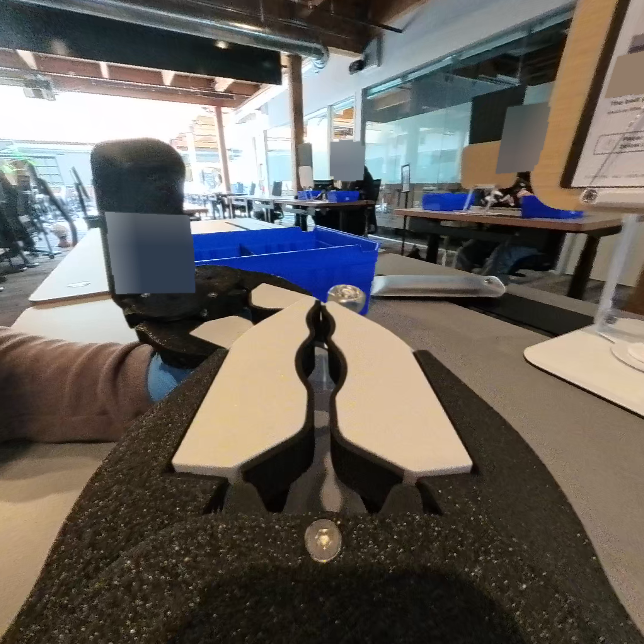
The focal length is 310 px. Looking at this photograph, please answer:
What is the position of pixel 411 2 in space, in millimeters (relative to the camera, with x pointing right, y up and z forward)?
(1168, 4137, 4110)

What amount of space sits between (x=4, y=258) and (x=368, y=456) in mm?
5748

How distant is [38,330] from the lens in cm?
41.8

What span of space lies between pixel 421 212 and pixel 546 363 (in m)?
1.932

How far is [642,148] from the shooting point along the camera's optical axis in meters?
0.281

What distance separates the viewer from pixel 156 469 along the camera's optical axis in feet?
0.204

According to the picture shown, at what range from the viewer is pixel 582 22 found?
1.016 feet

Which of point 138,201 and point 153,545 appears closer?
point 153,545

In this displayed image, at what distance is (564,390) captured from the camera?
278 mm

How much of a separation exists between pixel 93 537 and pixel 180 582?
20 mm

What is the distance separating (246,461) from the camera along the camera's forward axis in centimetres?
6.3

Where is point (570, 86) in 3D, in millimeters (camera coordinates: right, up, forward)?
(257, 242, 323)

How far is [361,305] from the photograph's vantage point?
0.475 feet

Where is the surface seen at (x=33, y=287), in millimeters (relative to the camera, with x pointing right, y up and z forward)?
(-2928, 335, 3200)

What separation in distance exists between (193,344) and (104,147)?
0.346 ft

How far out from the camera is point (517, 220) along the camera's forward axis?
152.1 centimetres

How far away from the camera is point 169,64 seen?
4.263 metres

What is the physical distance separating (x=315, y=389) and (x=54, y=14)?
5.721 metres

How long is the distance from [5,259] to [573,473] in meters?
5.851
